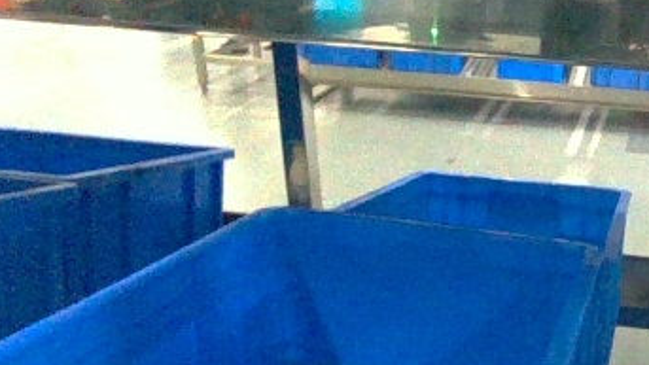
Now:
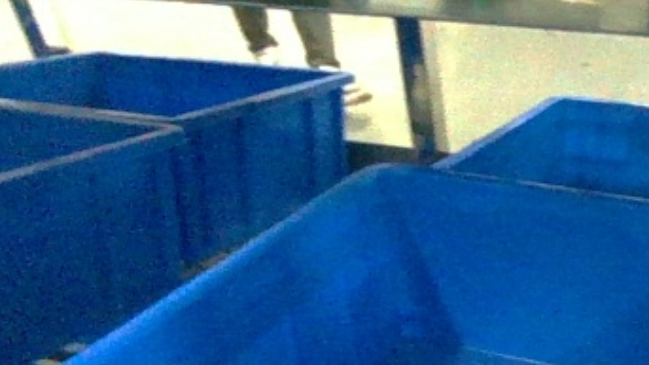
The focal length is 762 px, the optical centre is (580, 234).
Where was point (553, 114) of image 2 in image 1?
[420, 185]
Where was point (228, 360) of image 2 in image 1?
[143, 350]
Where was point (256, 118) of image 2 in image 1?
[141, 182]
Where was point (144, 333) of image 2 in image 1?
[84, 314]
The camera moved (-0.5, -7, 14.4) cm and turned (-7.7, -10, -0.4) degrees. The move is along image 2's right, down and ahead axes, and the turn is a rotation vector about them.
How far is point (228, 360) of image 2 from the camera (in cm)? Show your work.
In image 1: (143, 350)
Lens distortion: small
Corrected for the turn = (143, 350) rotated by (7.7, 10, 0.4) degrees = (308, 239)
Disparity in y = 239 - 360 = -121 px
Pixels from centre = 239 - 234 = 5 px
Depth = (focal length × move down - pixels from centre × move ahead) / disparity = (762 × (-7) - 5 × 14.4) / (-121) = (-5334 - 72) / (-121) = -5406 / (-121) = 44.7 cm
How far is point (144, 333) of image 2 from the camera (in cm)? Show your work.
In image 1: (84, 314)
Lens distortion: small
Corrected for the turn = (84, 314) rotated by (7.7, 10, 0.4) degrees = (257, 206)
Disparity in y = 206 - 333 = -127 px
Pixels from centre = 206 - 234 = -28 px
Depth = (focal length × move down - pixels from centre × move ahead) / disparity = (762 × (-7) - (-28) × 14.4) / (-127) = (-5334 - (-403.2)) / (-127) = -4930.8 / (-127) = 38.8 cm
